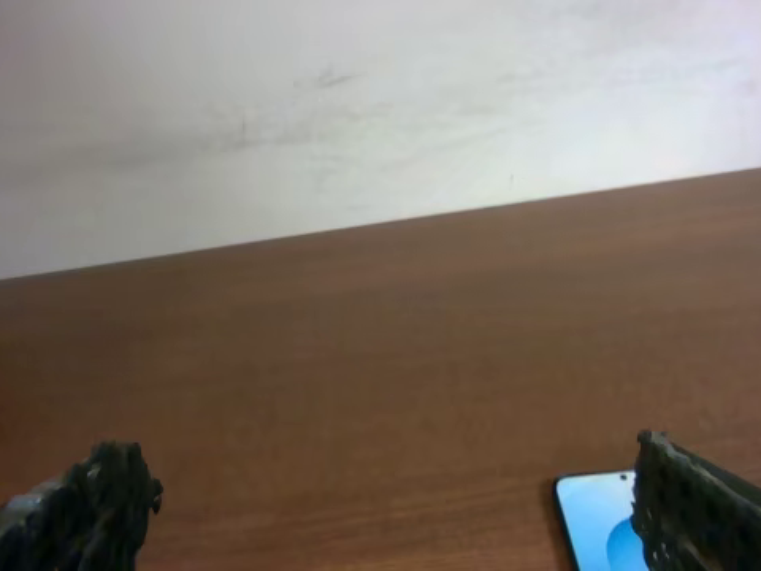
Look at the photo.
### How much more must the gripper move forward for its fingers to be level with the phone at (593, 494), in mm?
120 mm.

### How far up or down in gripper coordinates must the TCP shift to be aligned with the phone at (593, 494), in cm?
Down by 14.0 cm.

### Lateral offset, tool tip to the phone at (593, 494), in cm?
Right by 10.3 cm.

